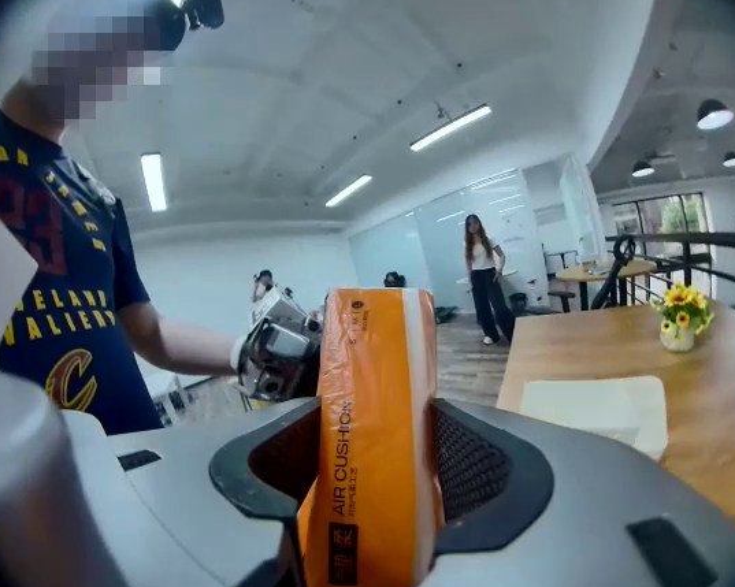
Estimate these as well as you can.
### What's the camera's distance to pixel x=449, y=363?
approximately 2.081 m

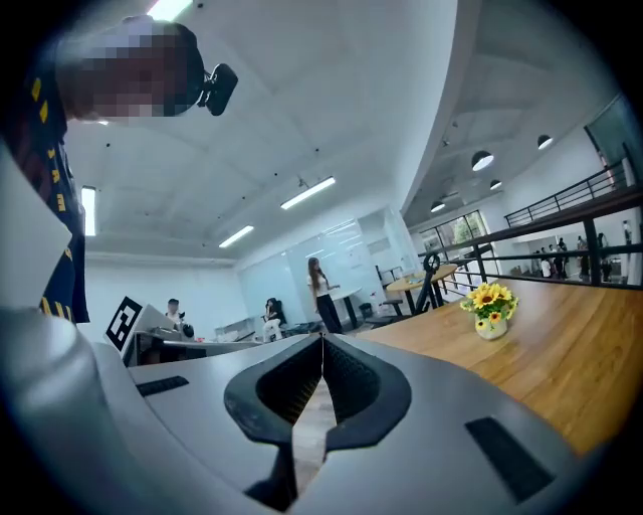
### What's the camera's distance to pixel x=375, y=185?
approximately 3.421 m

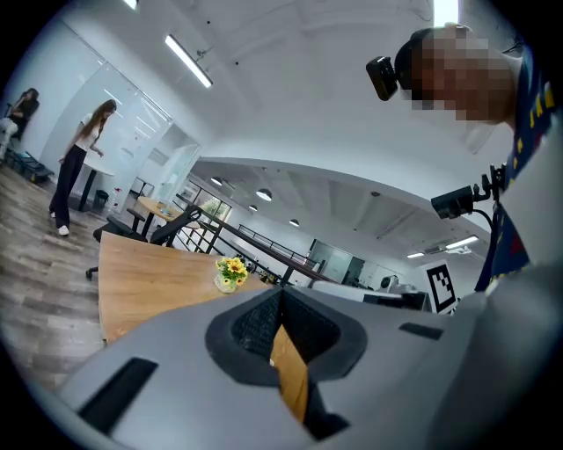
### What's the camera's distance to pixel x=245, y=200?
approximately 5.228 m

